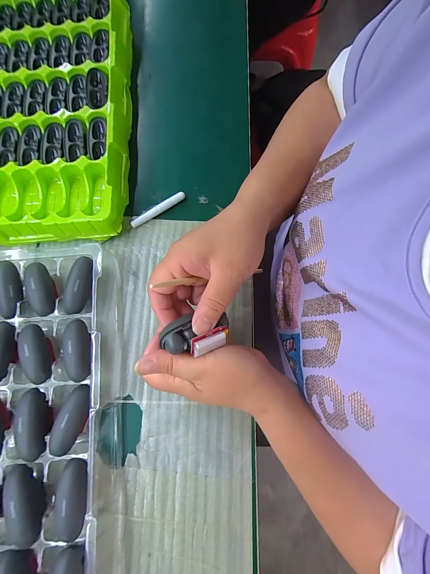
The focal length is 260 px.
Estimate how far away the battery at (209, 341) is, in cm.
22.5
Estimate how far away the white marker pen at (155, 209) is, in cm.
35.5
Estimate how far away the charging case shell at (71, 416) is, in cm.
26.5
